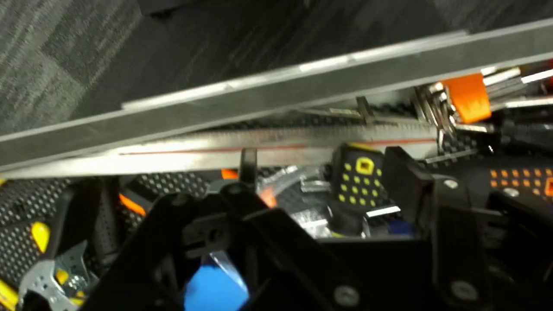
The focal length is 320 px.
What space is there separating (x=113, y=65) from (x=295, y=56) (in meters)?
0.74

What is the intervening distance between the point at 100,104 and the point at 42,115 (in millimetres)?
267

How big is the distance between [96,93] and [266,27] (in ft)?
2.48

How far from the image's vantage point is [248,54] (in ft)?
4.08

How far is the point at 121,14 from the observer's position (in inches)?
49.31

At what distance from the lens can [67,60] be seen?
1304mm

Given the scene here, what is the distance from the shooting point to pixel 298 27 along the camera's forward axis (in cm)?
120.7

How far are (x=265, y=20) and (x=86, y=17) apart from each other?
71.7cm

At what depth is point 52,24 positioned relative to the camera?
1279 mm

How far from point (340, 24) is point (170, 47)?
0.67 metres

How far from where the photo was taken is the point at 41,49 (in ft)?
4.28

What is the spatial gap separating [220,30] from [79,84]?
0.64m

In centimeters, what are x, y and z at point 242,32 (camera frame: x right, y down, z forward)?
(-13.7, -48.4, 122.9)

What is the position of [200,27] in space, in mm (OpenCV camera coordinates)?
(-303, -508, 1238)

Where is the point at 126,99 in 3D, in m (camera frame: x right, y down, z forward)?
(-0.629, -0.240, 1.317)

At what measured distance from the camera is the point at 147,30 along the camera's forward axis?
1.26 metres

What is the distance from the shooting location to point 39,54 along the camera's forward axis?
1308 millimetres

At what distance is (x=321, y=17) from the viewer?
119.4cm
